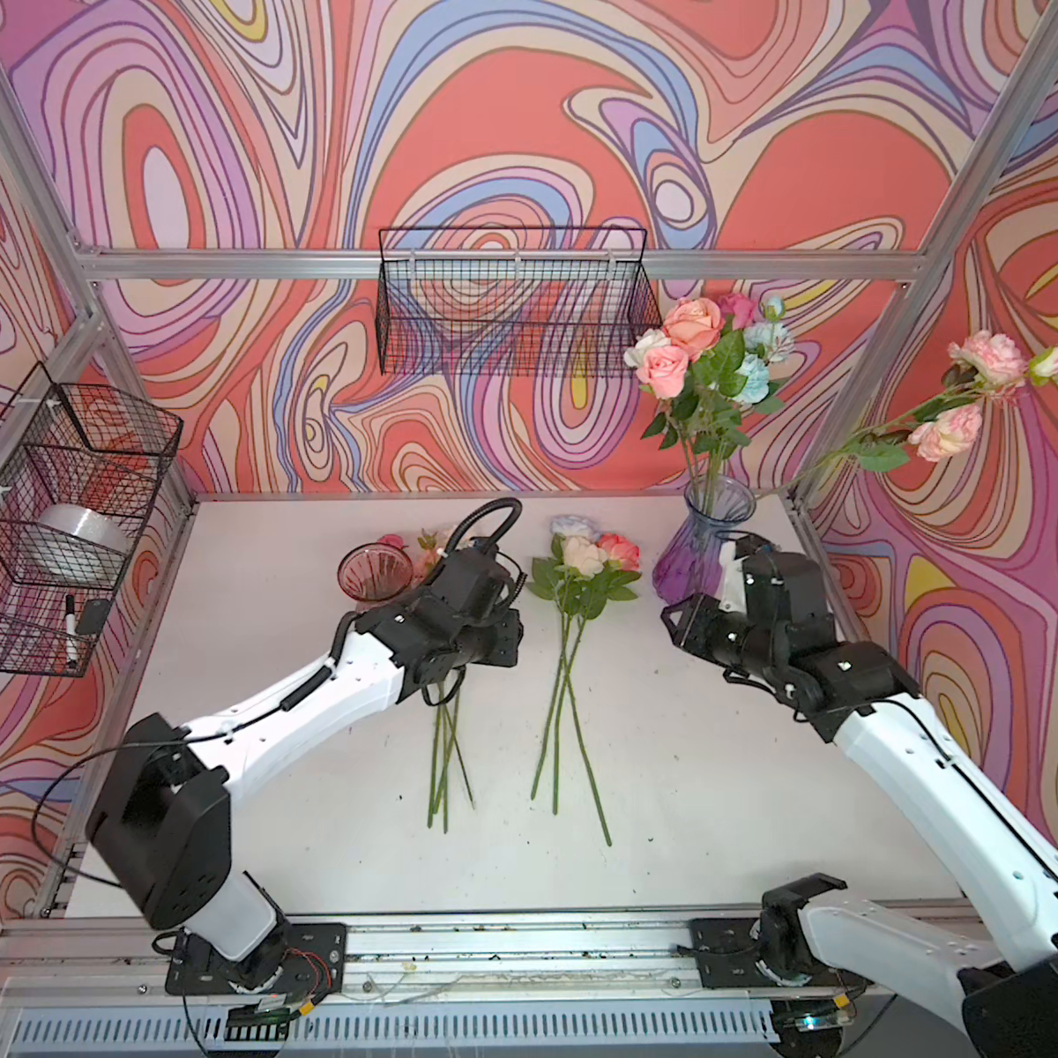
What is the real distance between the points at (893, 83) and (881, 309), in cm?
31.3
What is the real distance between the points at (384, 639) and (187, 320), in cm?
70.7
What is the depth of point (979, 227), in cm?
86.0
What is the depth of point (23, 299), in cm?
82.3
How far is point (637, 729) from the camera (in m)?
0.938
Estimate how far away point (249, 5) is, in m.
0.724
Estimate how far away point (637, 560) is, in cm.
110.5
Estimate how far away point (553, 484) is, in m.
1.274
